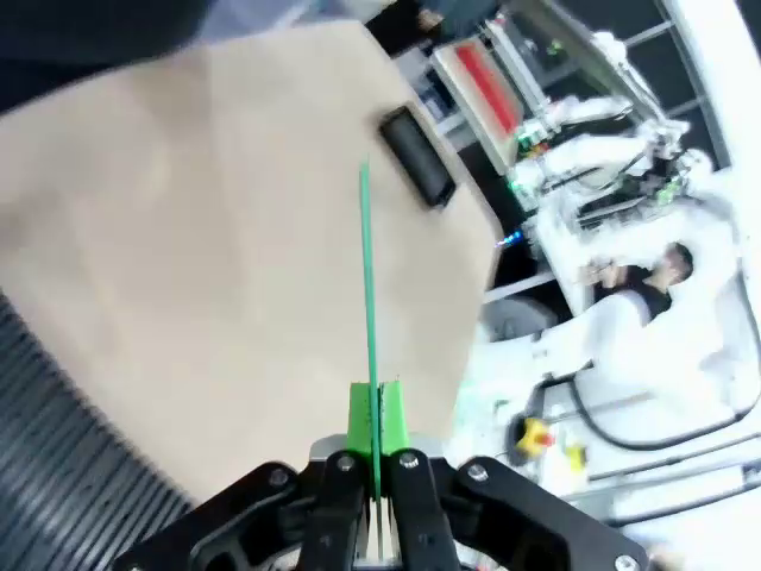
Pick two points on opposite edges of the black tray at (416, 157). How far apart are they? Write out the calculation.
Physical span: about 18.7 cm
Edge pixels: (389, 113), (447, 203)
Apparent span = sqrt((447 - 389)^2 + (203 - 113)^2) = 107 px
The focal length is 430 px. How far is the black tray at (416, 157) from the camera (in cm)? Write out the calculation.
Depth = focal length * physical span / apparent span = 430 * 18.7 / 107 = 75.1 cm
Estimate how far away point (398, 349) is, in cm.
53.7
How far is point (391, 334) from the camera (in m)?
0.54
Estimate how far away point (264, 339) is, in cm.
37.9
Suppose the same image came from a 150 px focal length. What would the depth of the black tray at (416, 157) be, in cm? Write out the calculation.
Depth = focal length * physical span / apparent span = 150 * 18.7 / 107 = 26.2 cm
